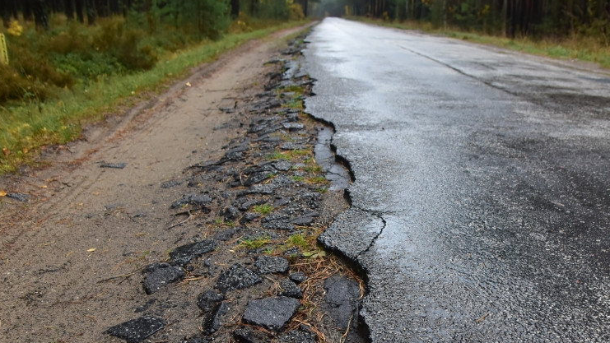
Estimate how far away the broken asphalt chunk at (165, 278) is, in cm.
248.6
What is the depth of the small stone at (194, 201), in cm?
350.2
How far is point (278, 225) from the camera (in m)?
2.903
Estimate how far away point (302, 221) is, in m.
2.933
